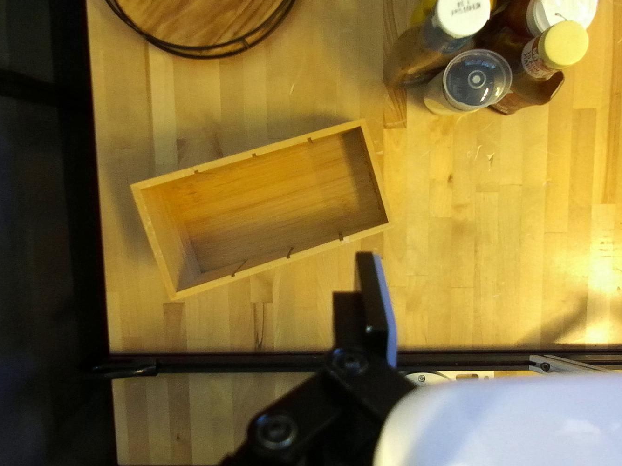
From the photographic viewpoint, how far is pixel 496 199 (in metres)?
0.599

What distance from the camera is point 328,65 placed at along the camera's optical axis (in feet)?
1.929

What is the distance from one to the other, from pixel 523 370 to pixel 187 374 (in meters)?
0.428

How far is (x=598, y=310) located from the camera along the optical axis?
24.04 inches

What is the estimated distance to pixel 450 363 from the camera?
2.000 ft

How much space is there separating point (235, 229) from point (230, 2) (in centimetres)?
26.3

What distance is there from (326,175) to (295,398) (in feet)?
1.654

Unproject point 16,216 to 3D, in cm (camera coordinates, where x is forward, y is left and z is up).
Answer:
(68.0, 40.8, 2.3)

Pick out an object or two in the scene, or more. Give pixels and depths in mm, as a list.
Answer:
- white cap [461,10]: 376 mm

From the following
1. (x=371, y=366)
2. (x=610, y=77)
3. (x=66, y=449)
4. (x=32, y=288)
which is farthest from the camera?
(x=66, y=449)

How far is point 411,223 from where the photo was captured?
1.989 feet

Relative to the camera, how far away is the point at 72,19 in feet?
2.758

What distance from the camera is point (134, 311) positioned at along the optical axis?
63.3 cm

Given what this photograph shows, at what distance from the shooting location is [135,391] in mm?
647

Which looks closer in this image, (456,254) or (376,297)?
(376,297)

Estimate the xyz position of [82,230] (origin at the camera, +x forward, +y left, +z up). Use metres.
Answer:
(0.837, 0.390, 0.005)

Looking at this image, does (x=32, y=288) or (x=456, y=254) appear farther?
(x=32, y=288)

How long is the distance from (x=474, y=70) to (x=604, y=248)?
0.308m
